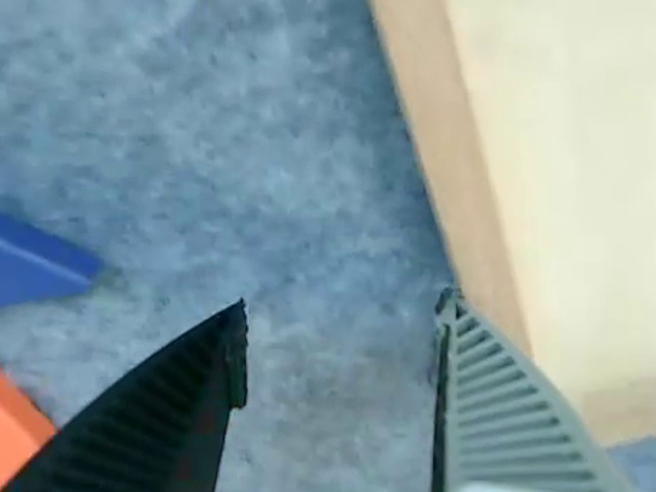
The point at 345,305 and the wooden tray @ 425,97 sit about 4.7 cm from each other.
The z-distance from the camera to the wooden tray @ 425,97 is 10.5 cm.
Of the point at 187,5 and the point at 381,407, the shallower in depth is the point at 187,5.
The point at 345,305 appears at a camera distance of 13.3 cm.
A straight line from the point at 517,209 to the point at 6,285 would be 9.3 cm long.
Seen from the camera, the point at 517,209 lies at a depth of 12.2 cm.
